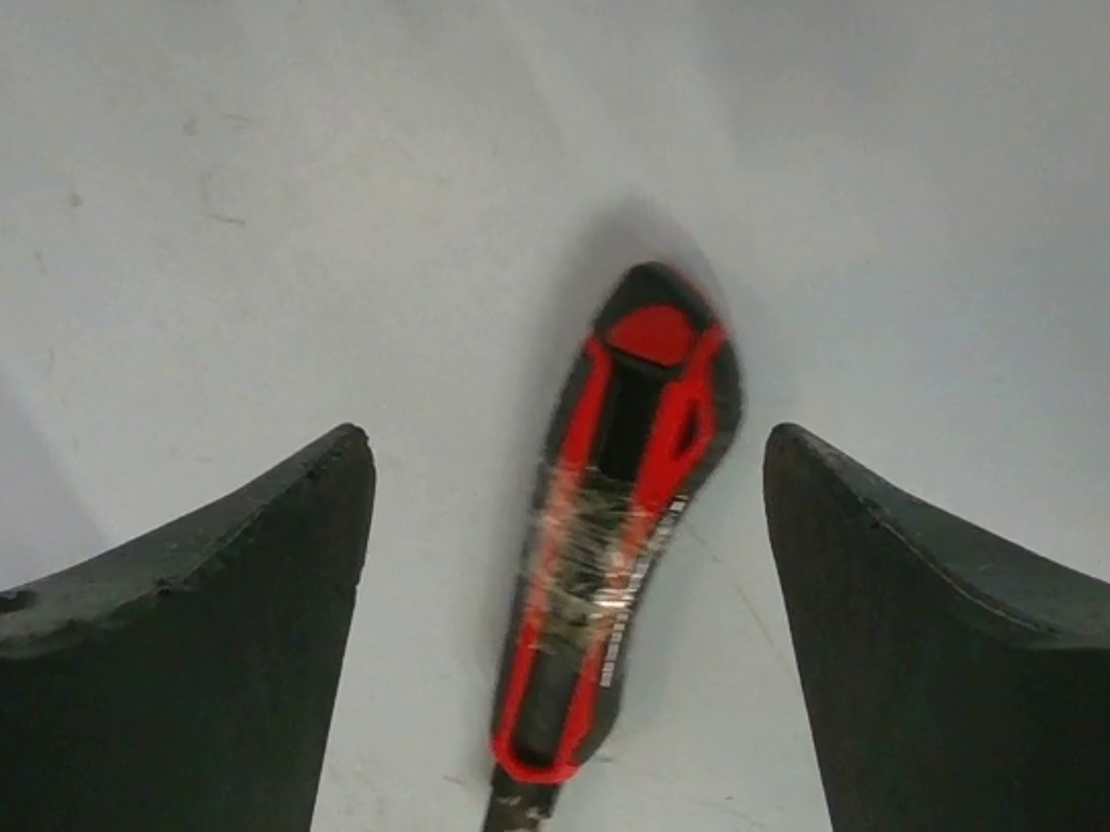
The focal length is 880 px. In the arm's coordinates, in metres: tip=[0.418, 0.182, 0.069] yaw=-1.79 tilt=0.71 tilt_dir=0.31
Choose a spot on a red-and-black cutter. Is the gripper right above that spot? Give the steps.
Red-and-black cutter: at (647, 412)
Going straight down, the gripper lands at: (649, 373)
Offset right in the image ~ 0.000 m
Offset up in the image ~ -0.008 m
Image right, in the arm's axes = (cos(yaw), sin(yaw)) = (cos(-1.79), sin(-1.79)) = (-0.217, -0.976)
Image up, in the arm's axes = (-sin(yaw), cos(yaw)) = (0.976, -0.217)
Move = offset right * image right + offset up * image up = 0.000 * (-0.217, -0.976) + (-0.008) * (0.976, -0.217) = (-0.008, 0.002) m
Goal = tip + move = (0.418, 0.182) + (-0.008, 0.002) = (0.410, 0.184) m
Length of the move = sqrt((-0.008)**2 + 0.002**2) = 0.008 m
Lined up (within 0.02 m)? 0.008 < 0.02, so yes
